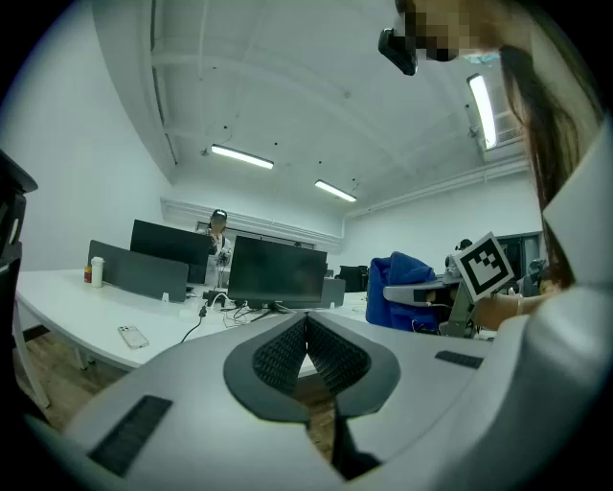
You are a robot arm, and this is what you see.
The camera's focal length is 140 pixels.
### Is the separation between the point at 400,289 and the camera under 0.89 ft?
yep

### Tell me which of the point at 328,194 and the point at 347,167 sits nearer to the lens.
the point at 347,167

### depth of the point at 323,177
approximately 11.6 ft

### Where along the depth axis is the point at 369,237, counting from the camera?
approximately 12.6 ft

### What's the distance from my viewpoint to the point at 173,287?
approximately 2.2 ft

